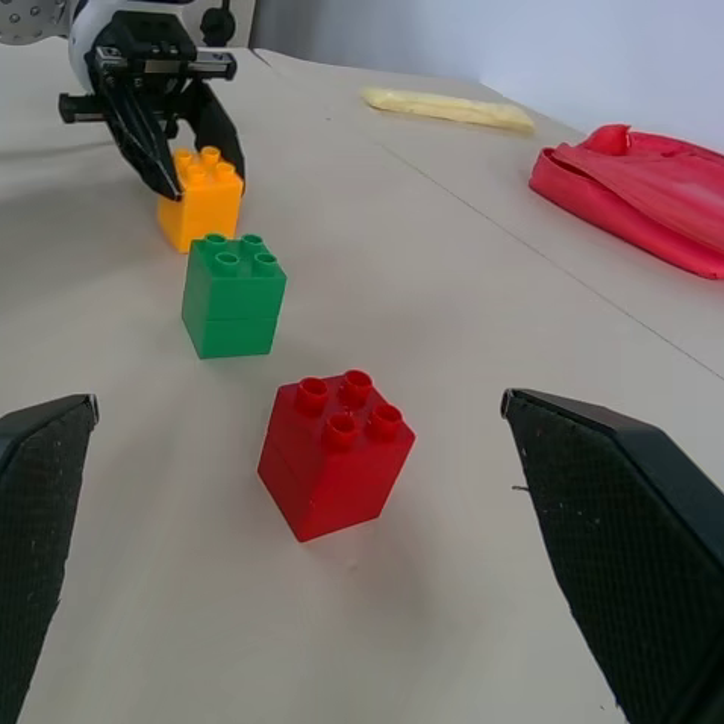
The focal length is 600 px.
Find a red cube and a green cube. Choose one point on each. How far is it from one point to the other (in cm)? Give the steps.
Red cube: at (337, 443), depth ≈ 16.3 cm
Green cube: at (235, 279), depth ≈ 22.5 cm
Offset in the image plane ≈ 6.2 cm
Depth offset = 22.5 - 16.3 = 6.2 cm
Total distance = √(offset in the image plane² + depth offset²) = √(6.2² + 6.2²) = 8.8 cm
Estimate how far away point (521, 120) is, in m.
0.696
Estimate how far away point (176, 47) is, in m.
0.307
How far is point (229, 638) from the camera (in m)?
0.154
